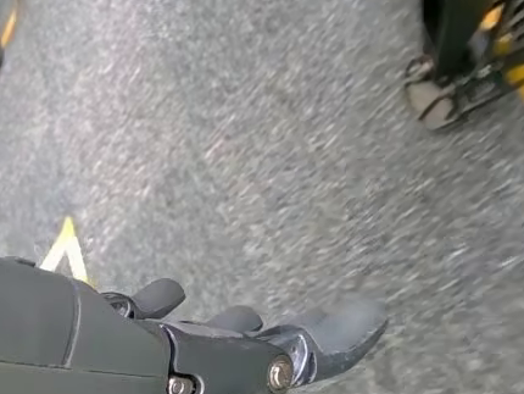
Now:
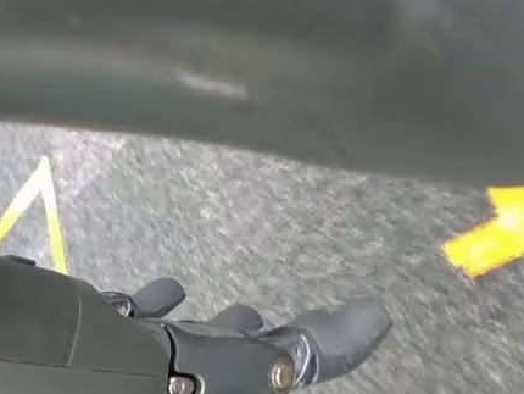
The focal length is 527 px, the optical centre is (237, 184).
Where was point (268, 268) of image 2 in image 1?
[329, 298]
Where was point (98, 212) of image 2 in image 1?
[129, 267]
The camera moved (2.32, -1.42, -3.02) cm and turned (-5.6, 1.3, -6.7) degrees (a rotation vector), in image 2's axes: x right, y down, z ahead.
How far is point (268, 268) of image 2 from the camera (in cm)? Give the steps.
Same point in image 1: (329, 298)
Lens distortion: small
Without the rotation = (329, 298) rotated by (5.6, -1.3, 6.7) degrees = (305, 254)
Shift in x = 305 − 268 = 37 px
Pixels from centre = 305 − 237 = 68 px
Depth = (focal length × move right − pixels from centre × move ahead) / shift = (527 × 2.32 − 68 × (-3.02)) / 37 = (1222.64 − (-205.36)) / 37 = 1428 / 37 = 38.6 cm
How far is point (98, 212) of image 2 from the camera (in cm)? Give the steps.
Same point in image 1: (129, 267)
Lens distortion: small
Without the rotation = (129, 267) rotated by (5.6, -1.3, 6.7) degrees = (112, 202)
Shift in x = 112 − 98 = 14 px
Pixels from centre = 112 − 237 = -125 px
Depth = (focal length × move right − pixels from centre × move ahead) / shift = (527 × 2.32 − (-125) × (-3.02)) / 14 = (1222.64 − 377.5) / 14 = 845.14 / 14 = 60.4 cm
